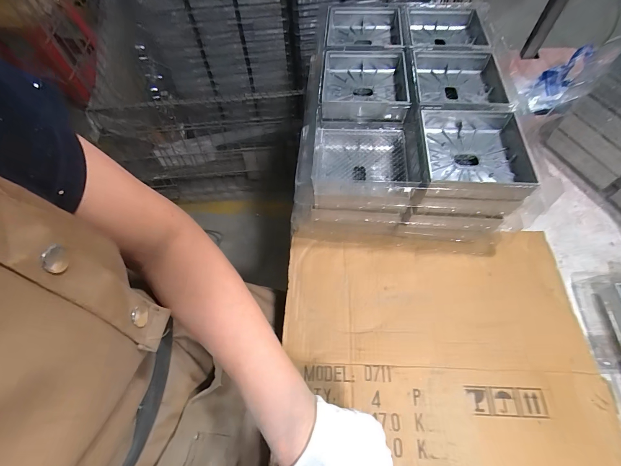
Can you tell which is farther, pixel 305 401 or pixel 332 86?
pixel 332 86

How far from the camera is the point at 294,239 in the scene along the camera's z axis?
1.706 feet

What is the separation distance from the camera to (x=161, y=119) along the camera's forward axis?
118.3 centimetres

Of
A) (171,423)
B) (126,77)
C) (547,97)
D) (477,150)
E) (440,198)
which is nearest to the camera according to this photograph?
(171,423)

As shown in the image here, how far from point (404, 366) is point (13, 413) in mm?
395

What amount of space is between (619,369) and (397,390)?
312mm

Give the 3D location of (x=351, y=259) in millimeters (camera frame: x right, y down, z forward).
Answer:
(66, 43, 492)

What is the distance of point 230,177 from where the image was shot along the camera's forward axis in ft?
4.405

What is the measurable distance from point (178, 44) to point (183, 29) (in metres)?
0.059

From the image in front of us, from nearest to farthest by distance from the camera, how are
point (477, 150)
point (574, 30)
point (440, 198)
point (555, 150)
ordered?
point (440, 198) < point (477, 150) < point (555, 150) < point (574, 30)

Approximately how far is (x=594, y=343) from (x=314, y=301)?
1.333 feet

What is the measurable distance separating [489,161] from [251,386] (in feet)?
1.414

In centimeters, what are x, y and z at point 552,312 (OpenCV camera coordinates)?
(35.8, 11.8, 44.9)

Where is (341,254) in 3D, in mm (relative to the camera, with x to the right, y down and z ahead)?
(50, 35, 496)

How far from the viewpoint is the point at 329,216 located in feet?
1.536

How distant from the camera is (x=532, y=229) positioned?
522 millimetres

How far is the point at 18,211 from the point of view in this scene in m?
0.159

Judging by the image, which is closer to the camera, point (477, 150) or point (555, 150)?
point (477, 150)

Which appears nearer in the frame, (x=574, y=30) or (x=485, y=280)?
(x=485, y=280)

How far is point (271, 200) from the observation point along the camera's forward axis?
1414 mm

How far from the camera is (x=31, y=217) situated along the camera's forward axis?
16.4 centimetres

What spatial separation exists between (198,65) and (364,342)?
1.157 metres

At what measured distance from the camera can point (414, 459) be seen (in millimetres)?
367
